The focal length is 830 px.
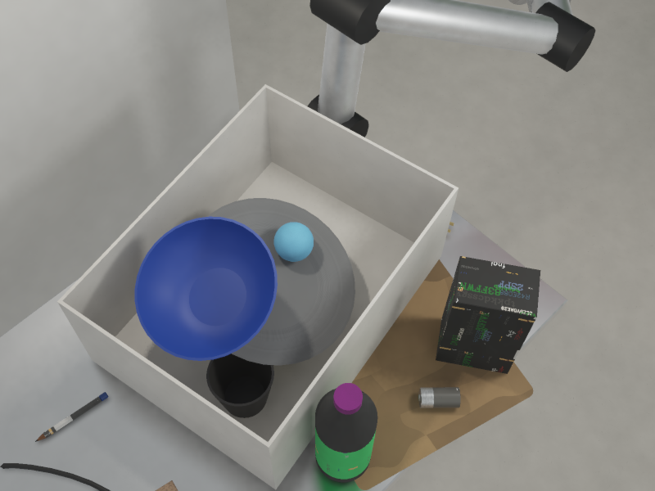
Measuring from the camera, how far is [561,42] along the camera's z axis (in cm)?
110.3

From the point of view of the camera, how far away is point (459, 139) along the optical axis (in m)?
2.266

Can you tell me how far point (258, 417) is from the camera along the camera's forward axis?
3.441 feet

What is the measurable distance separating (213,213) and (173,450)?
30.1 cm

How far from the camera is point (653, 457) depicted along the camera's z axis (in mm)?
1816

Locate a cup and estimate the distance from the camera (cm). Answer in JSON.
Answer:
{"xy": [240, 385], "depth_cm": 106.7}

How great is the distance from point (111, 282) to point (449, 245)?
0.475 m

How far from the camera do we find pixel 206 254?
1003 millimetres

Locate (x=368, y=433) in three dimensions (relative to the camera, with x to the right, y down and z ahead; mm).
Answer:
(45, 203, 892)

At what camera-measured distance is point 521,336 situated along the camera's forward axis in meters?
0.987

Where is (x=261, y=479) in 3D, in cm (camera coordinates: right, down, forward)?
(-8.1, 28.7, 101.2)

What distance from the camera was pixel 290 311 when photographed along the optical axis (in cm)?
105.2

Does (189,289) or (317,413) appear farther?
(189,289)

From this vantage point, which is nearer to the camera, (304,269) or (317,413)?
(317,413)

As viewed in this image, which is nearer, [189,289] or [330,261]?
[189,289]

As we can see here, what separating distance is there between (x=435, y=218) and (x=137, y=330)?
1.399 ft

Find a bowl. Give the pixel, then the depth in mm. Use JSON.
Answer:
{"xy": [205, 288], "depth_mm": 998}

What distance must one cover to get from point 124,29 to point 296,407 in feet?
2.169

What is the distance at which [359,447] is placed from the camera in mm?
899
